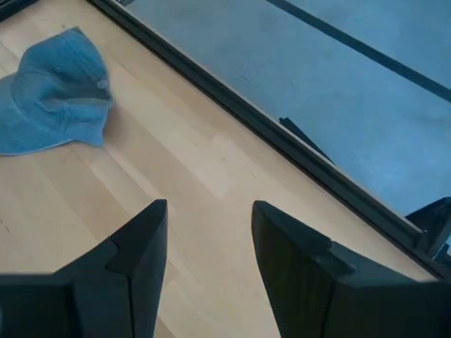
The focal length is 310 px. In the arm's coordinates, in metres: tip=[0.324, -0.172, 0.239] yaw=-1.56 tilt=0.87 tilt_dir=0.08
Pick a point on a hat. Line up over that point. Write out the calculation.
Hat: pixel (39, 109)
Where the gripper would land: (210, 298)
Gap right in the image: about -0.210 m
Gap up in the image: about 0.216 m
Image right, in the arm's axes = (cos(yaw), sin(yaw)) = (cos(-1.56), sin(-1.56)) = (0.011, -1.000)
Image up, in the arm's axes = (-sin(yaw), cos(yaw)) = (1.000, 0.011)
Move = gap right * image right + gap up * image up = -0.210 * (0.011, -1.000) + 0.216 * (1.000, 0.011) = (0.214, 0.212) m
Goal = tip + move = (0.324, -0.172) + (0.214, 0.212) = (0.538, 0.040) m
Distance to move = sqrt(0.214^2 + 0.212^2) = 0.301 m
Lined up before moving (within 0.02 m)? 0.301 >= 0.02, so no
